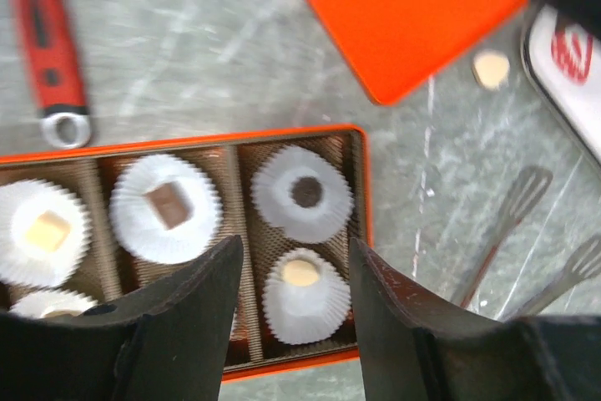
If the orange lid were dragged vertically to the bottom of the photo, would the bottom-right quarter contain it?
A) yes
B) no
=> A
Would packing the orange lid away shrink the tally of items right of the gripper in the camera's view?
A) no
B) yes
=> B
